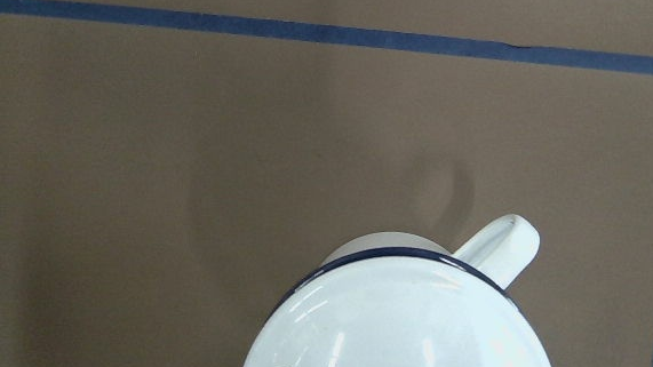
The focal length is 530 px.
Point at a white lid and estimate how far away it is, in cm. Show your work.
Location: (401, 353)
Edge pixels: (251, 350), (543, 350)
Span in the image = 543 - 251 = 292 px
True span ≈ 9.3 cm
Distance from the camera = focal length × true span / span in the image = 530 × 9.3 / 292 = 16.9 cm
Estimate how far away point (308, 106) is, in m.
0.29
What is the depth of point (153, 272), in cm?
29.8
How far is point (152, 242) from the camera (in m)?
0.30
